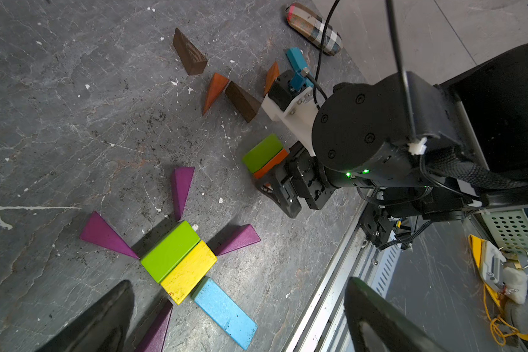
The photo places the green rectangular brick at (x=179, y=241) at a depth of 0.24 m.
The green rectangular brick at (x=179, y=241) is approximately 0.03 m in width.
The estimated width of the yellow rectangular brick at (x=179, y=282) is 0.03 m.
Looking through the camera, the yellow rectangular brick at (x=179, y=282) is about 0.22 m away.
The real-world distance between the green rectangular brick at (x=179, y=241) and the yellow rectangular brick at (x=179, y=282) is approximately 0.04 m.
